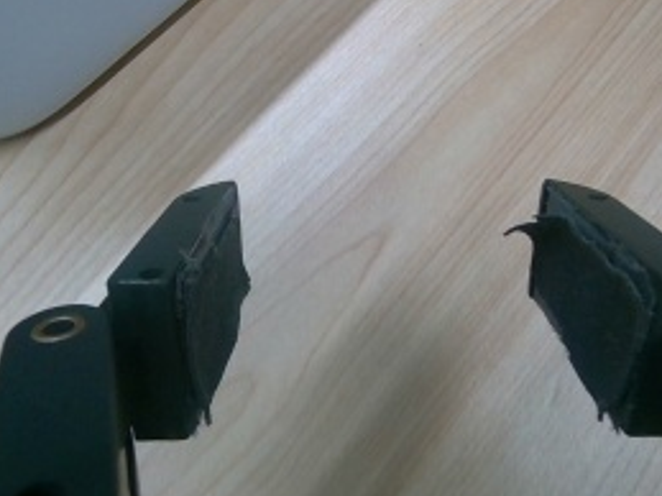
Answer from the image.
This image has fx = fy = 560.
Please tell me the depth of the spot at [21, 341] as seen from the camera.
About 0.071 metres.
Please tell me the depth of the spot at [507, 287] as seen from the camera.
About 0.138 metres.
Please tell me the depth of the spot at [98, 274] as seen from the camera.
About 0.147 metres.
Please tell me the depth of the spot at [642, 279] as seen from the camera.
About 0.071 metres.
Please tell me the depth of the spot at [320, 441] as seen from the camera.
About 0.129 metres.
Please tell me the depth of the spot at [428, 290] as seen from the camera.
About 0.139 metres.
